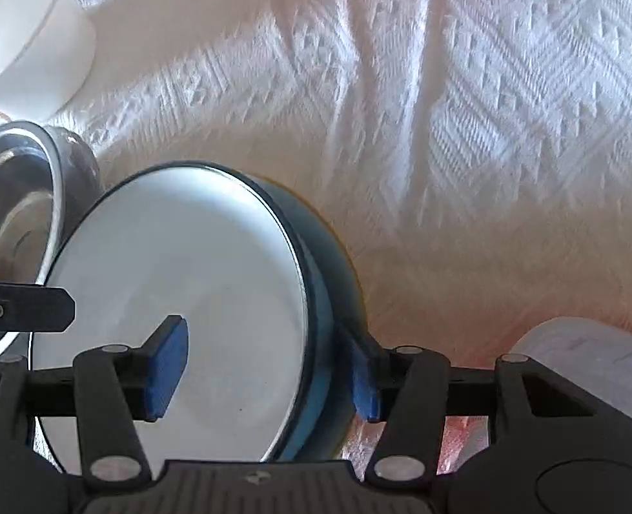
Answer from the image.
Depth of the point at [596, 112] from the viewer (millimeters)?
It's about 221 millimeters away.

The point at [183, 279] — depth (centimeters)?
Roughly 15.9 centimeters from the viewpoint.

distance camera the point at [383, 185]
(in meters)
It's about 0.249 meters away.

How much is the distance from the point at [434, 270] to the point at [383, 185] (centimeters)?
Best guess: 5.3 centimeters.

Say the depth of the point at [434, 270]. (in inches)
I'd say 9.1 inches.

